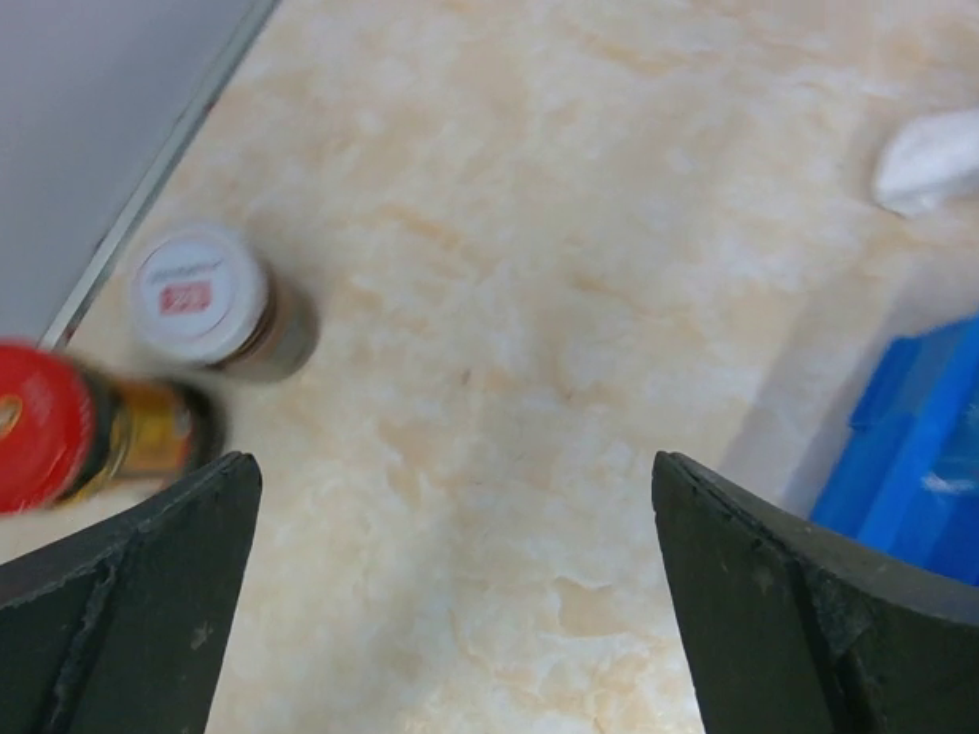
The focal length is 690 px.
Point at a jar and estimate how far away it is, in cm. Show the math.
Location: (42, 429)
Opposite edges: (53, 352), (80, 498)
Span in the image = √((80 − 53)² + (498 − 352)²) = 148 px
Actual span ≈ 5.7 cm
Distance = focal length × actual span / span in the image = 690 × 5.7 / 148 = 26.6 cm
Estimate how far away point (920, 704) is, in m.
0.07
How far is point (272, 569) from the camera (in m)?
0.37
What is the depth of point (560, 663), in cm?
34.9
